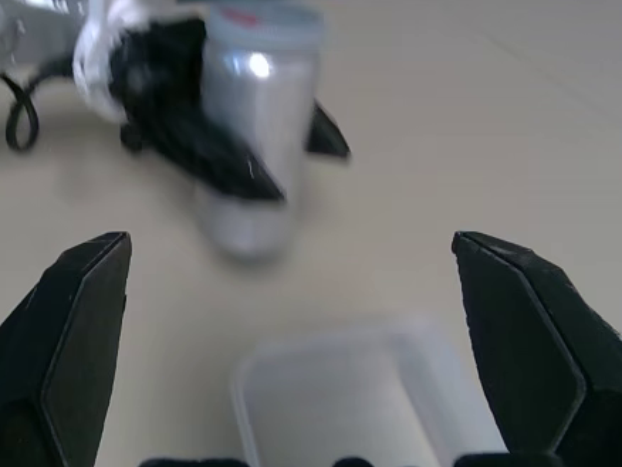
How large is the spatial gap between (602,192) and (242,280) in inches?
12.15

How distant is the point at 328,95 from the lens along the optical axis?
0.561 m

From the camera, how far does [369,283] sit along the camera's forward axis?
0.361 metres

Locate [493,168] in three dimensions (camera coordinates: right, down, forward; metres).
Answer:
(0.151, -0.055, 0.485)

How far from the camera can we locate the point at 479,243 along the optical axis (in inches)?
4.70

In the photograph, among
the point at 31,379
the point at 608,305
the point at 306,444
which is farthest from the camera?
the point at 608,305

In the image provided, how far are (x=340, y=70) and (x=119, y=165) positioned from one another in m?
0.288

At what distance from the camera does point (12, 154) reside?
16.71 inches

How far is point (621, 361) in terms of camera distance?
0.278 ft

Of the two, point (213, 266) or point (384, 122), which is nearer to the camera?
point (213, 266)

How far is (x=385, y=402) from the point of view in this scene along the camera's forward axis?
29.3cm

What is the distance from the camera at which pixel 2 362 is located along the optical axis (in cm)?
7.7

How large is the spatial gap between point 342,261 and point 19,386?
30.7cm

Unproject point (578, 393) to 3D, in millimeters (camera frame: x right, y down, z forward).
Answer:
(37, 22, 82)

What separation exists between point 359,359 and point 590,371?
235 mm

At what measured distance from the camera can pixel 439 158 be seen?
49.0 centimetres

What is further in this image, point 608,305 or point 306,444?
point 608,305

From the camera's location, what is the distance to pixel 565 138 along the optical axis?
537 millimetres

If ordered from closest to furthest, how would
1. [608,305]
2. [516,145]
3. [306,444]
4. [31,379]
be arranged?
[31,379] < [306,444] < [608,305] < [516,145]

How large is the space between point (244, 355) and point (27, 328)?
0.744ft

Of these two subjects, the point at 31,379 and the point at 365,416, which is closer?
the point at 31,379

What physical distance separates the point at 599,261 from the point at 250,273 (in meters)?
0.238

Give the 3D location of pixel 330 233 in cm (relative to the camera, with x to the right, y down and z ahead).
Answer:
(1.2, 0.0, 39.6)
